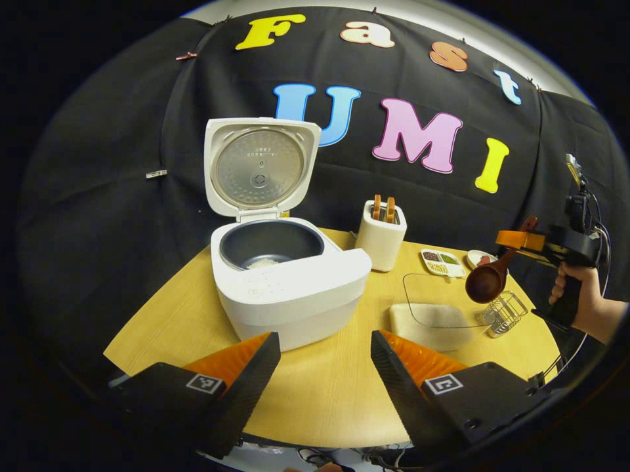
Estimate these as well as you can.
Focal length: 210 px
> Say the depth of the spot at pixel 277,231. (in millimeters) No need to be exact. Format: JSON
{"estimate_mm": 467}
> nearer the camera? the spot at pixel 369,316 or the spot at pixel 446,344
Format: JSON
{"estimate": "spot at pixel 446,344"}
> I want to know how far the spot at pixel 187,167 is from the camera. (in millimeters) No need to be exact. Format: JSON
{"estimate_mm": 732}
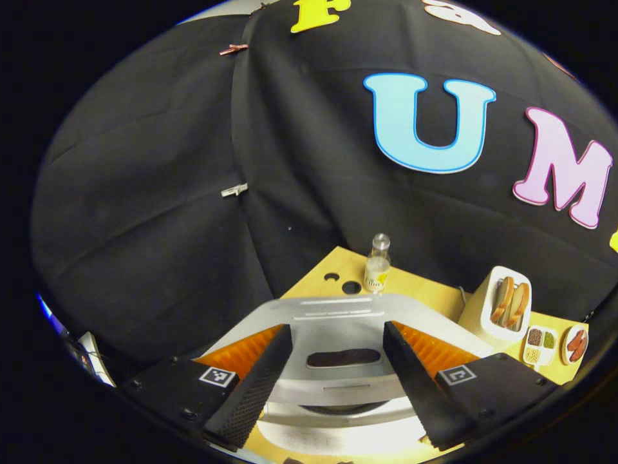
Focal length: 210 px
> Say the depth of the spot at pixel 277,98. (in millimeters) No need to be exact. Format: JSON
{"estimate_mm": 512}
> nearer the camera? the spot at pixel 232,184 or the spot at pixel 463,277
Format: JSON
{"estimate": "spot at pixel 463,277"}
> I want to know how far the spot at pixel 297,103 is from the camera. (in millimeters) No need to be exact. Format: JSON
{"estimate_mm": 491}
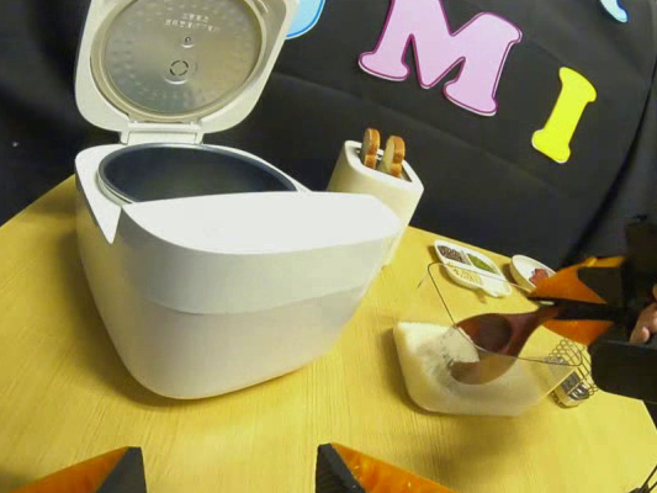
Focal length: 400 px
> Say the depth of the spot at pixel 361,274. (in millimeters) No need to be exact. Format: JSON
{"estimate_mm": 293}
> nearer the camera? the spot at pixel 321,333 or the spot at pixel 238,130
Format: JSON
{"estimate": "spot at pixel 321,333"}
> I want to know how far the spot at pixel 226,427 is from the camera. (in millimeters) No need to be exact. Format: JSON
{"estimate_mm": 282}
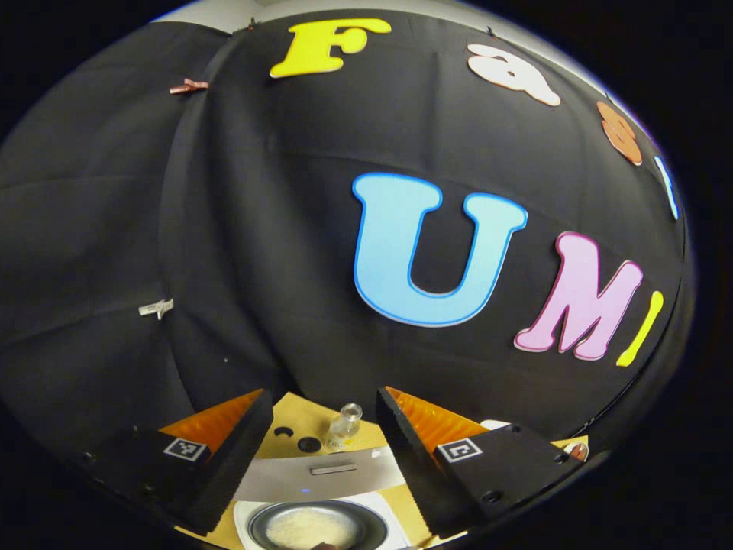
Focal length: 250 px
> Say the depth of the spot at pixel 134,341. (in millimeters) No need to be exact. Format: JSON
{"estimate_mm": 393}
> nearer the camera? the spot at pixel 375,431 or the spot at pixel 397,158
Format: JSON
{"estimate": "spot at pixel 397,158"}
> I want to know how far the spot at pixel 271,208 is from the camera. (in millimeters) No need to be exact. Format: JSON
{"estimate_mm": 449}
